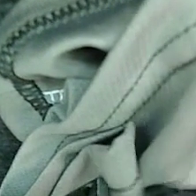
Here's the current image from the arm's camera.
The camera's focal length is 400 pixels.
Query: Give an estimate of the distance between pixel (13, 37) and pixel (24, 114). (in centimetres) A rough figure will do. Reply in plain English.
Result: Looks like 3cm.
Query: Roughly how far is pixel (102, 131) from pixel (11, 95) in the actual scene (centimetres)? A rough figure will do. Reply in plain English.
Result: Approximately 3cm.
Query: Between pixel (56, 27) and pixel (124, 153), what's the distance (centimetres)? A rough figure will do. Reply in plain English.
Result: I get 4cm.
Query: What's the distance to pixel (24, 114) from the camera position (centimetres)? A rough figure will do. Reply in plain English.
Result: 14cm, roughly.
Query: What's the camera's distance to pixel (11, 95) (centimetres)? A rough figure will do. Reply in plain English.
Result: Depth: 14cm.
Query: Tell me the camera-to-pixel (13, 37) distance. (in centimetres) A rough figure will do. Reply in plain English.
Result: The camera is 13cm from pixel (13, 37).
